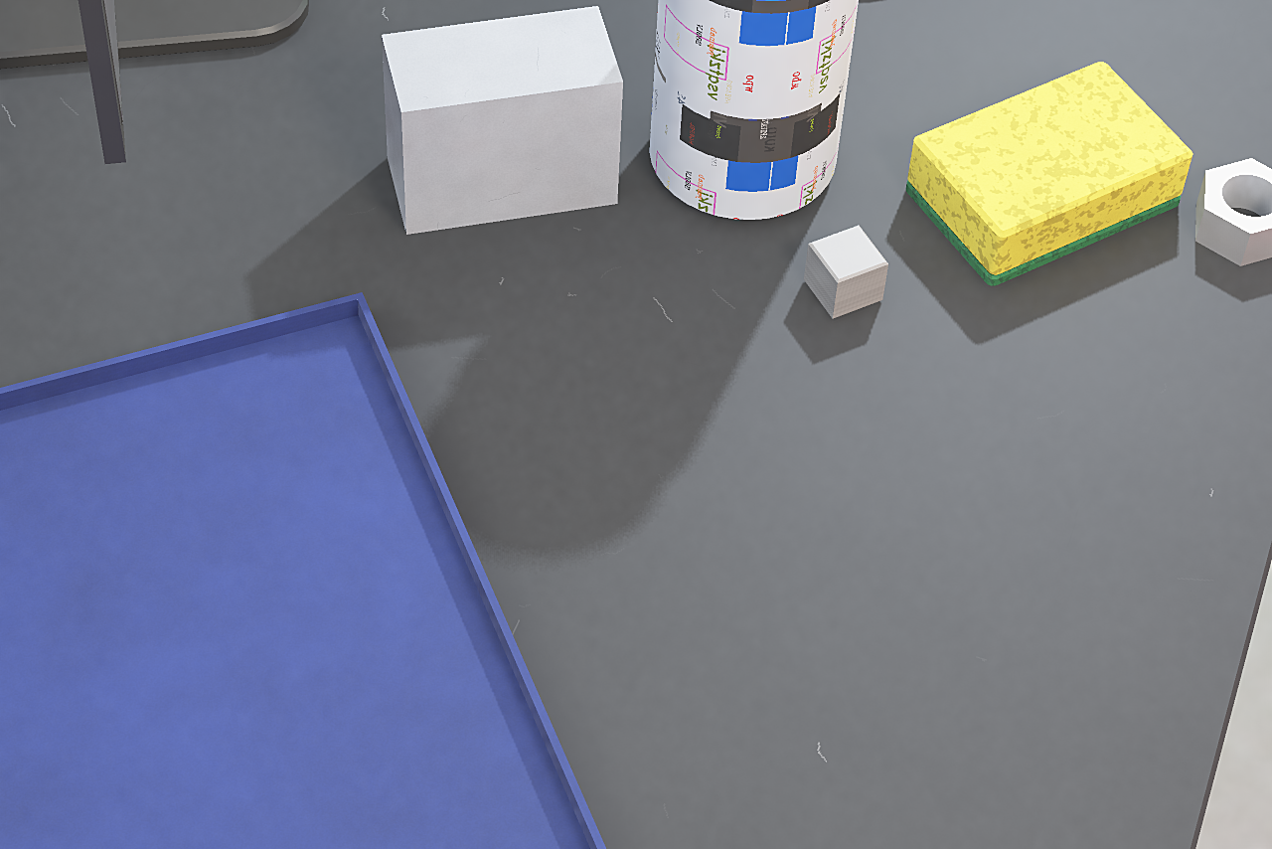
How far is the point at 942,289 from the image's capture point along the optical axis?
1.129m

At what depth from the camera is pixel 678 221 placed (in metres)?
1.147

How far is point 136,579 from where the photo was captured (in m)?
1.018

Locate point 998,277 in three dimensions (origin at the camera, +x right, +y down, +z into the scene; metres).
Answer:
(0.150, -0.061, 1.127)

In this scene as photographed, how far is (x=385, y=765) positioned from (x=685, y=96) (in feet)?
1.006

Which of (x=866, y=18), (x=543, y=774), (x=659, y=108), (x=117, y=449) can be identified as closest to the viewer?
(x=543, y=774)

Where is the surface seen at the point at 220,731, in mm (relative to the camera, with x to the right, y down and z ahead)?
(-150, 110, 978)

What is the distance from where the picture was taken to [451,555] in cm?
103.0

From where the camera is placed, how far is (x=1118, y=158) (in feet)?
3.723

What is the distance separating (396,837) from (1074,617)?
27.1 cm

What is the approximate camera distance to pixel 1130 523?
41.57 inches

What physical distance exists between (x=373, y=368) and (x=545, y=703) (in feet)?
0.561

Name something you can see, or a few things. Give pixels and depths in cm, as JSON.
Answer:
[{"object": "block", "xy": [502, 118], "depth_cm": 109.7}, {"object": "cube", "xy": [846, 271], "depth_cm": 110.1}]

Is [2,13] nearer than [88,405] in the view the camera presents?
No

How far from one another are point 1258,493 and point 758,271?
0.732 ft

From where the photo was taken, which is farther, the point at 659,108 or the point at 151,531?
the point at 659,108

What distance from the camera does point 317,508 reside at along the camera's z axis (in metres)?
1.042

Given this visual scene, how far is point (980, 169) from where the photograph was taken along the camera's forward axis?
112.8 centimetres
